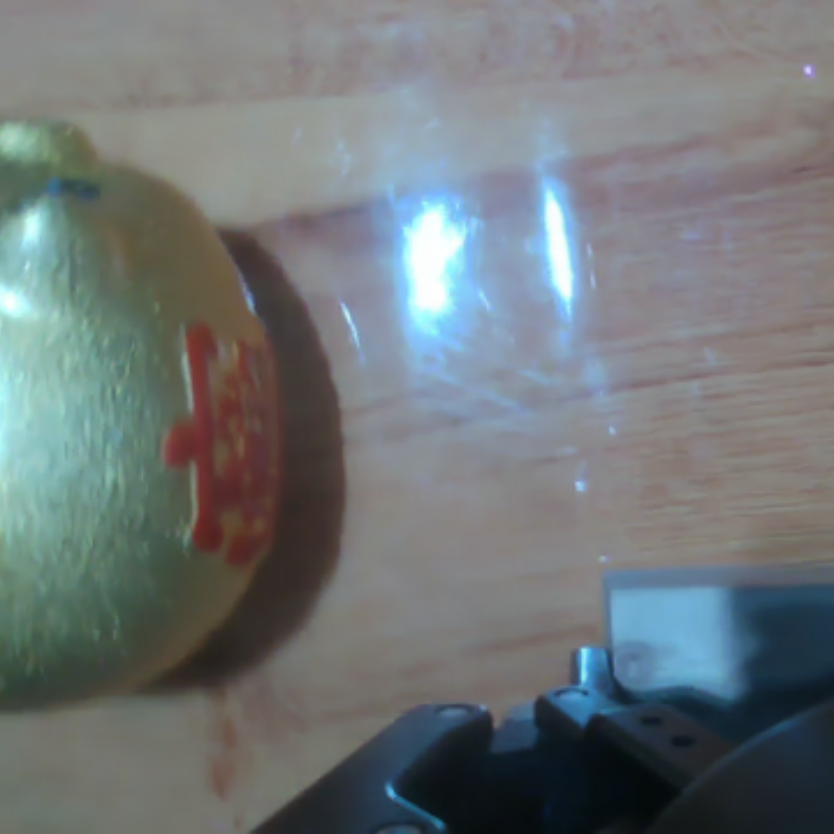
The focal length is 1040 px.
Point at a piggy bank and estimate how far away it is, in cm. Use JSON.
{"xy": [40, 404], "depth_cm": 23.4}
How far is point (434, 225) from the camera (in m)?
0.34
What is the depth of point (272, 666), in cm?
34.8
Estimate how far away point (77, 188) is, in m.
0.27
